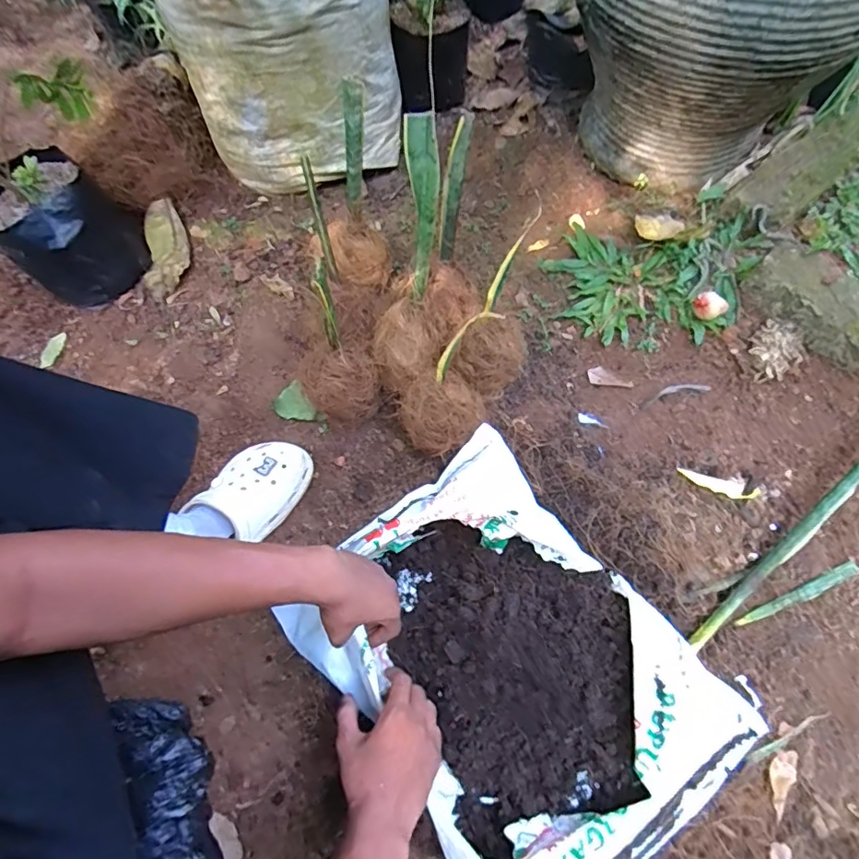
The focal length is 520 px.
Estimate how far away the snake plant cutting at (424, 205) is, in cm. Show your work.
Opposite edges: (410, 113), (420, 297)
True size: about 22.0 cm
Apparent size = sqrt((420 - 410)^2 + (297 - 113)^2) = 184 px
Depth = focal length * true size / apparent size = 520 * 22.0 / 184 = 62.2 cm
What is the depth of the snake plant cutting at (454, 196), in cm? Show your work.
Opposite edges: (464, 113), (441, 261)
True size: about 18.4 cm
Apparent size = sqrt((464 - 441)^2 + (261 - 113)^2) = 150 px
Depth = focal length * true size / apparent size = 520 * 18.4 / 150 = 63.8 cm
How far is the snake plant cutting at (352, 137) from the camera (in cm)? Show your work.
Opposite edges: (351, 79), (356, 210)
True size: about 16.6 cm
Apparent size = sqrt((356 - 351)^2 + (210 - 79)^2) = 131 px
Depth = focal length * true size / apparent size = 520 * 16.6 / 131 = 65.9 cm
